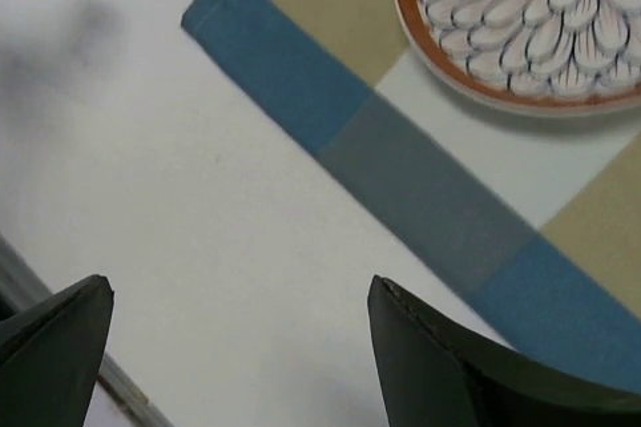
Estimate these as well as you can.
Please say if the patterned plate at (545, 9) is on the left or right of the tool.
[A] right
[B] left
[A]
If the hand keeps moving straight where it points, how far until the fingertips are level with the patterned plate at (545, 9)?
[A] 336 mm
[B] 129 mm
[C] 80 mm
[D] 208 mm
[D]
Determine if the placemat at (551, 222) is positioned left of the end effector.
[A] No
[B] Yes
[A]
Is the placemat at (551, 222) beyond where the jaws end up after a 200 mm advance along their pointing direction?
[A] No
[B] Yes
[A]
